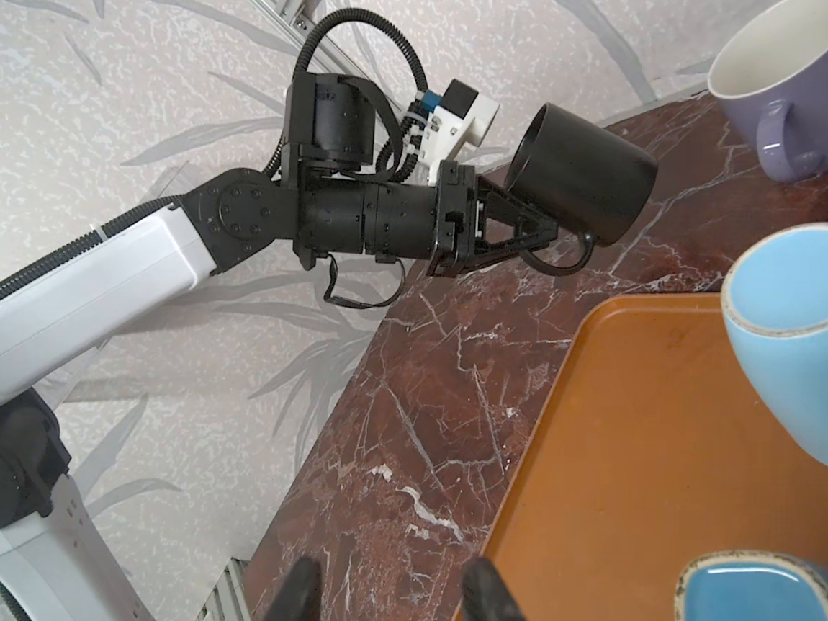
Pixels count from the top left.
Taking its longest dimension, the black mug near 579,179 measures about 106mm.
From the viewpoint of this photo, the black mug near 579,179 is 376mm away.
